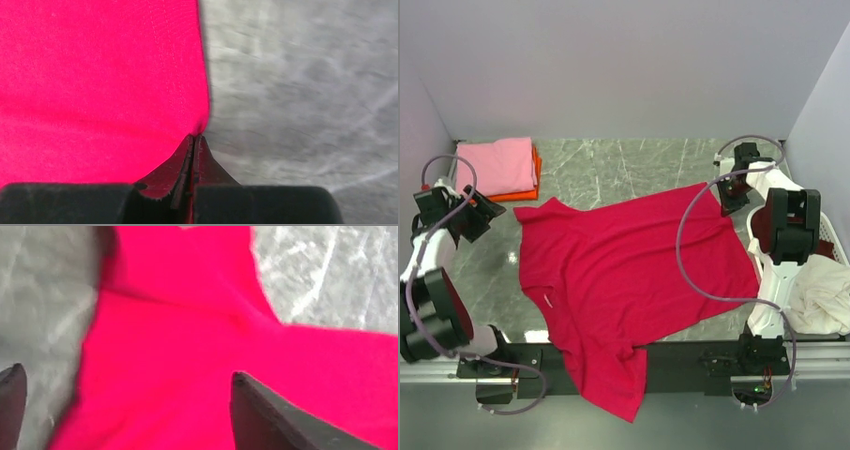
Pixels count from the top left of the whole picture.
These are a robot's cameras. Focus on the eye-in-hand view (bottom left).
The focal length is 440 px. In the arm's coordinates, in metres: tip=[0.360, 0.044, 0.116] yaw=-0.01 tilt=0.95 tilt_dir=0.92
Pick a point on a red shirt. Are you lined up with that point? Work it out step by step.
Red shirt: pixel (168, 417)
Going straight down, the gripper lands at: (9, 335)
Gap right in the image ≈ 0.111 m
Gap up in the image ≈ -0.070 m
Image right, in the arm's axes = (cos(yaw), sin(yaw)) = (cos(-0.01), sin(-0.01)) = (1.000, -0.010)
Image up, in the arm's axes = (-sin(yaw), cos(yaw)) = (0.010, 1.000)
Move = gap right * image right + gap up * image up = 0.111 * (1.000, -0.010) + (-0.070) * (0.010, 1.000) = (0.110, -0.071) m
Target = tip + move = (0.360, 0.044) + (0.110, -0.071) = (0.470, -0.027) m
Distance to move = sqrt(0.110^2 + (-0.071)^2) = 0.131 m
Lined up (within 0.02 m)? 0.131 >= 0.02, so no
